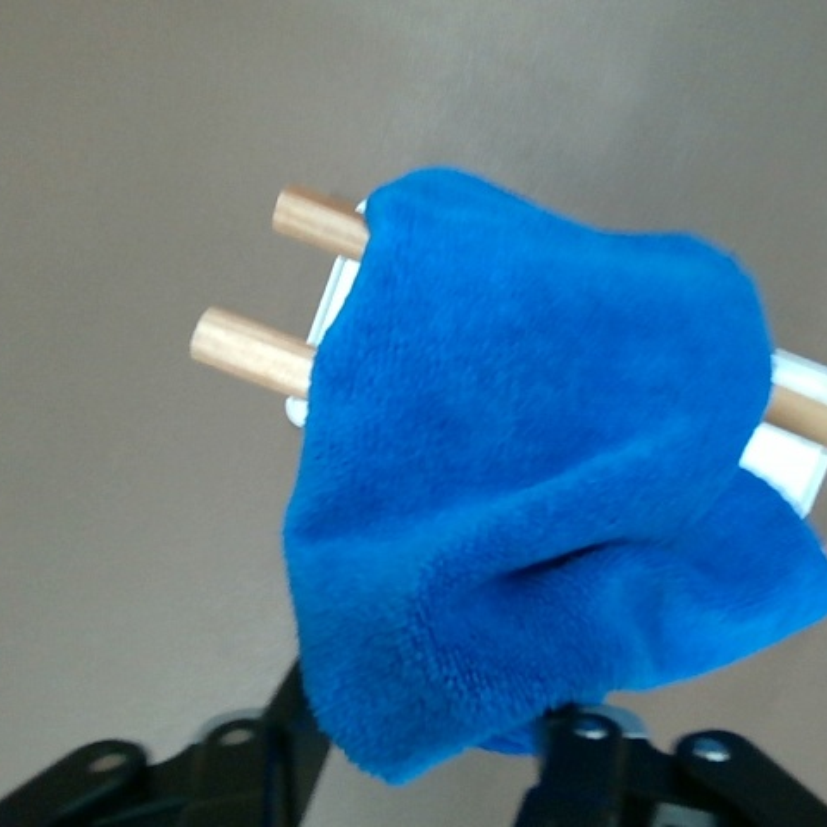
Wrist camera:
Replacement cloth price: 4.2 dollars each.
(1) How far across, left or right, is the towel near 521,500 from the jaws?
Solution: Right by 1.9cm
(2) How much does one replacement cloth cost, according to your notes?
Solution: 4.2 dollars
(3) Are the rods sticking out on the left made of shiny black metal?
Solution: No, they look like light wood.
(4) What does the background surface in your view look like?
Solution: It is a plain, smooth grey-brown surface.
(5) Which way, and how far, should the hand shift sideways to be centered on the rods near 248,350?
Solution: Left by 4.4cm
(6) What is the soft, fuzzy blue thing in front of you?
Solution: A blue cloth or towel.
